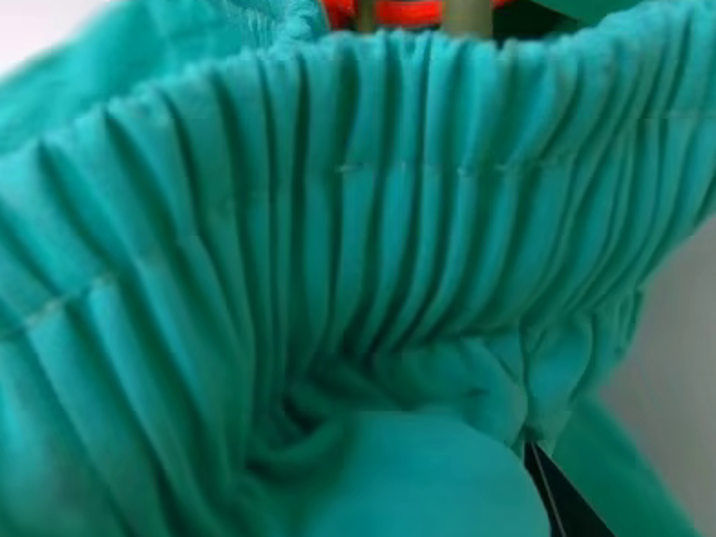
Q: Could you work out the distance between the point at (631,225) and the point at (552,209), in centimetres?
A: Approximately 1.1 centimetres
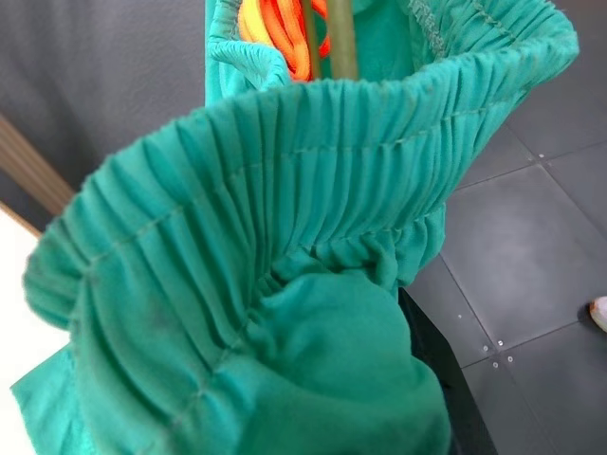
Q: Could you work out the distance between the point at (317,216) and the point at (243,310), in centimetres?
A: Approximately 2.1 centimetres
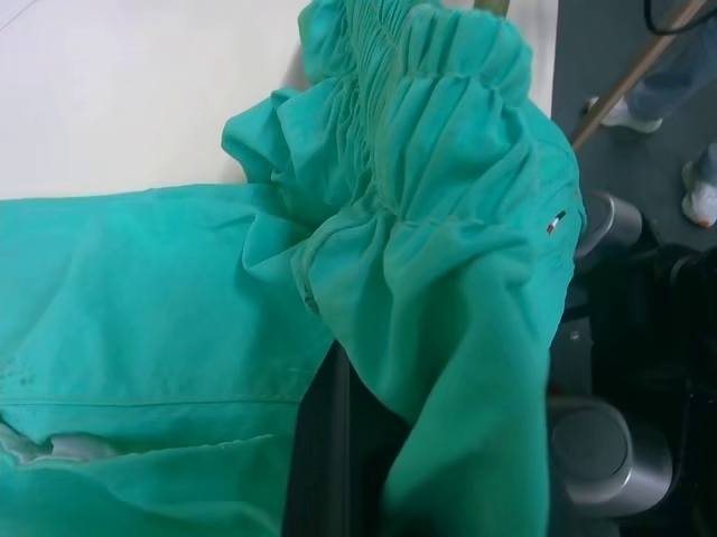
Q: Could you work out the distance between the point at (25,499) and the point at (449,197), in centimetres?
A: Approximately 15.2 centimetres
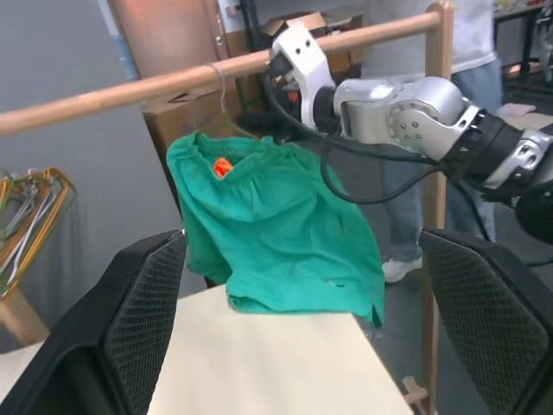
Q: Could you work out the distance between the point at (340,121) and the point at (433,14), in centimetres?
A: Approximately 22.9 centimetres
